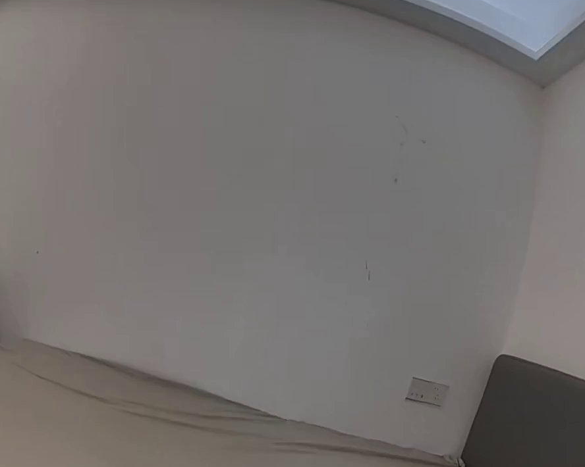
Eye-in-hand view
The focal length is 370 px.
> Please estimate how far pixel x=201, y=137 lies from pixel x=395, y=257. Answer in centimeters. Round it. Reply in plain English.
A string stretched from pixel x=201, y=137 to pixel x=395, y=257 would measure 90cm.
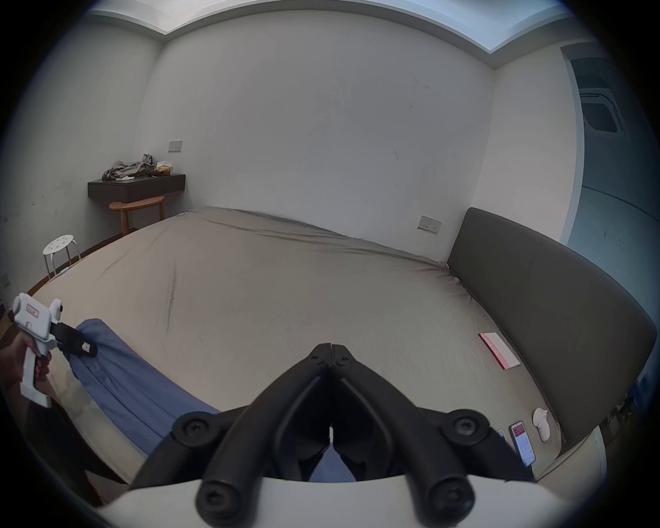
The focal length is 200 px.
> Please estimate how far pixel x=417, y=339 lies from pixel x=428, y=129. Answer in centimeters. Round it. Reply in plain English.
A string stretched from pixel x=417, y=339 to pixel x=428, y=129 would measure 132cm.
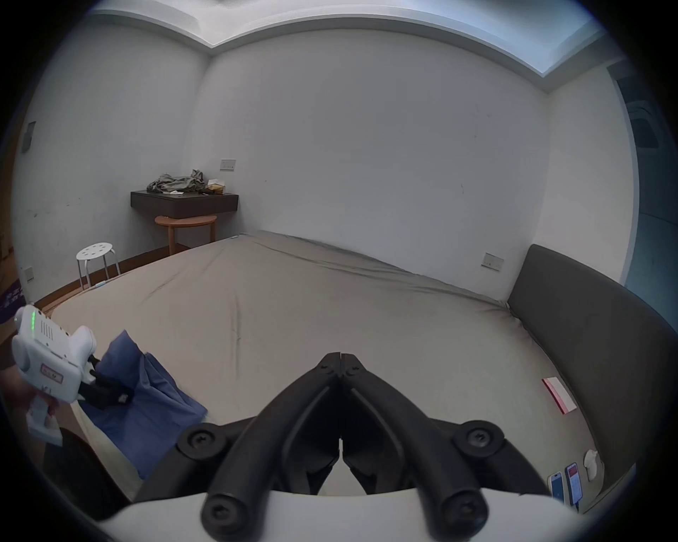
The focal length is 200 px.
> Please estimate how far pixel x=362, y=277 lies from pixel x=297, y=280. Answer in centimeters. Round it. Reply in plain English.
A string stretched from pixel x=362, y=277 to pixel x=297, y=280 would measure 36cm.
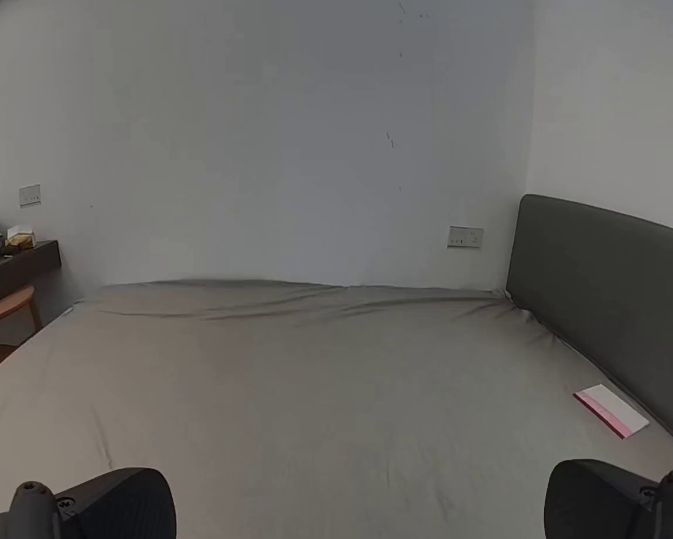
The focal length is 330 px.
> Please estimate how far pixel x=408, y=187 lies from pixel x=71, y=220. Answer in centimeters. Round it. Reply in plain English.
A string stretched from pixel x=408, y=187 to pixel x=71, y=220 would measure 160cm.
